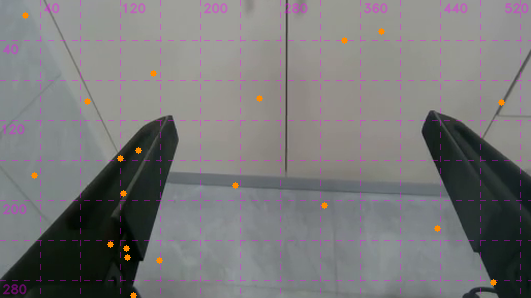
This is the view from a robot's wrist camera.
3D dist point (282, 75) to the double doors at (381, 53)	17.8 cm
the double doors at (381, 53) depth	56.6 cm
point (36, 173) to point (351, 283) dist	66.6 cm
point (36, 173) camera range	61.5 cm
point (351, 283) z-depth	74.1 cm
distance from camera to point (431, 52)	55.4 cm
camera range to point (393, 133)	69.0 cm
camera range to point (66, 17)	57.1 cm
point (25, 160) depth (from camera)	58.8 cm
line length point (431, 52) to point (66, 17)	62.3 cm
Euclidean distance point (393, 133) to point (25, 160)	69.0 cm
